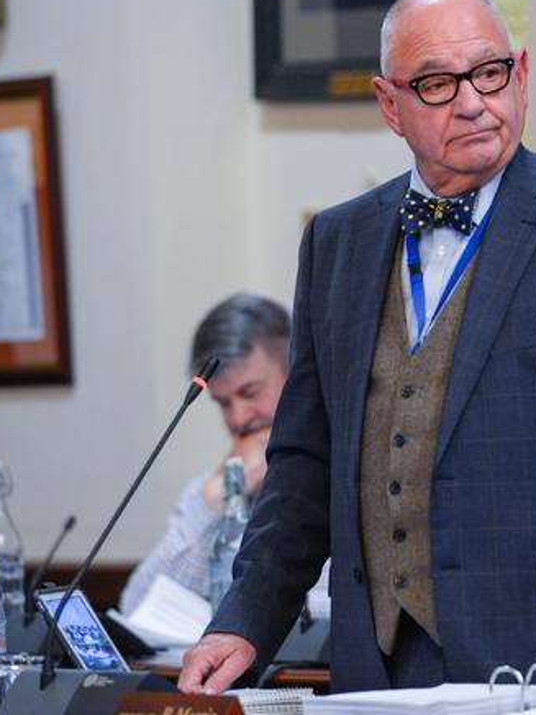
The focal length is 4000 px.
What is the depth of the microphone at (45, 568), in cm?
886.8
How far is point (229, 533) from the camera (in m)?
8.922
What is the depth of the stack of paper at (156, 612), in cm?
890.6
